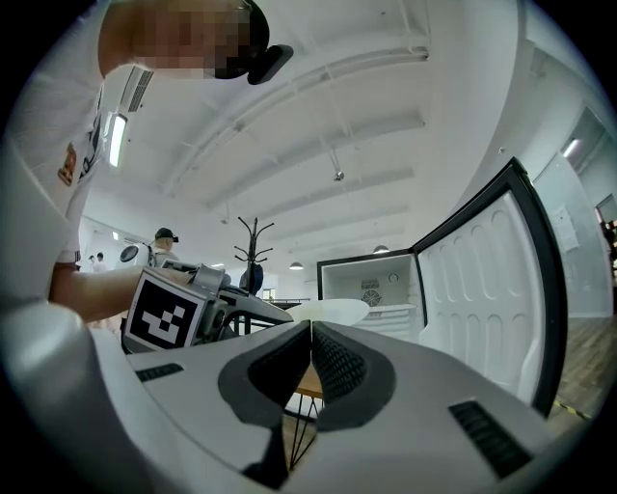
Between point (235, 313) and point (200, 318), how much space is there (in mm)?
66

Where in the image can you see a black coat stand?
[253, 236]

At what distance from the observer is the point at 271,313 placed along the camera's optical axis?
0.169 metres

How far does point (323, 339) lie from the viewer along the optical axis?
84 millimetres

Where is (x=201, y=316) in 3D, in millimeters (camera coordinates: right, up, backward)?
(-80, -52, -87)

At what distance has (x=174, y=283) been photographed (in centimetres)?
8.3

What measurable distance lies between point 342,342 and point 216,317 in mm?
107

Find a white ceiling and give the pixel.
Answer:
[366, 107]

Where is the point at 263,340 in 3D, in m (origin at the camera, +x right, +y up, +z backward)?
(-0.025, -0.052, -0.071)

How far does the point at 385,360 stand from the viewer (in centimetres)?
4.9

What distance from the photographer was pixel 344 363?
6.3cm

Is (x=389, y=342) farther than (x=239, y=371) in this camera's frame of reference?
Yes

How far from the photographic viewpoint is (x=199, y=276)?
0.427 feet

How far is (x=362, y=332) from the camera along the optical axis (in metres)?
0.081

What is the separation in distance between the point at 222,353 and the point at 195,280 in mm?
107

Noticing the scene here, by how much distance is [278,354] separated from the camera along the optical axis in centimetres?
6.5

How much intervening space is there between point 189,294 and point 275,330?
2.66 inches
